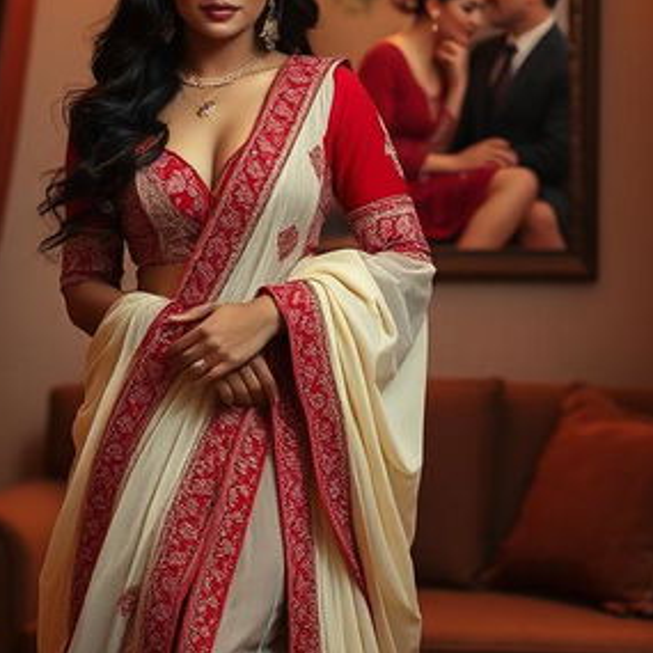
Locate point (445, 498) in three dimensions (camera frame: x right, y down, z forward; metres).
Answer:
(0.25, 0.36, 4.45)

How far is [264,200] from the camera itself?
113 inches

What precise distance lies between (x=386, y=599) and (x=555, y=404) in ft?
5.98

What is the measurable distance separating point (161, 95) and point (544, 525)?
64.7 inches

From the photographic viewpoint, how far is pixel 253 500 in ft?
9.21

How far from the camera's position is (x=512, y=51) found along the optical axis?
4797 mm

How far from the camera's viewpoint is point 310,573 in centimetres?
279

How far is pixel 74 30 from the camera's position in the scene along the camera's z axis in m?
4.91

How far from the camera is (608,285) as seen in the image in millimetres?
4825

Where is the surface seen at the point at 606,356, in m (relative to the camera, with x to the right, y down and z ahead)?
(0.64, 0.07, 4.83)

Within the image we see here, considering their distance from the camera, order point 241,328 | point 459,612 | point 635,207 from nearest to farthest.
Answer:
point 241,328 → point 459,612 → point 635,207

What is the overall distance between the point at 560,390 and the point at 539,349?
25 cm

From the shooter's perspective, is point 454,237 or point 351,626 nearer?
point 351,626

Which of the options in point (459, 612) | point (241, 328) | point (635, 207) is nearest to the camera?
point (241, 328)

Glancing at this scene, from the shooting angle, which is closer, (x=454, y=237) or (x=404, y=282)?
(x=404, y=282)

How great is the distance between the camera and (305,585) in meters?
2.78

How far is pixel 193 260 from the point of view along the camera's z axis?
2.87 meters

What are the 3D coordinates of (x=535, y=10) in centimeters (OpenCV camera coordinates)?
(47, -71, 480)

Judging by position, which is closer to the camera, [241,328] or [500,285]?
[241,328]

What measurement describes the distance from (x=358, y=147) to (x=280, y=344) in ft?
1.00

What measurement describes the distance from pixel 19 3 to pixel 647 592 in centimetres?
192

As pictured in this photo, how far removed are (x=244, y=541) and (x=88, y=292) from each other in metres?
0.48

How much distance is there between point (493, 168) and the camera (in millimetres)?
4811
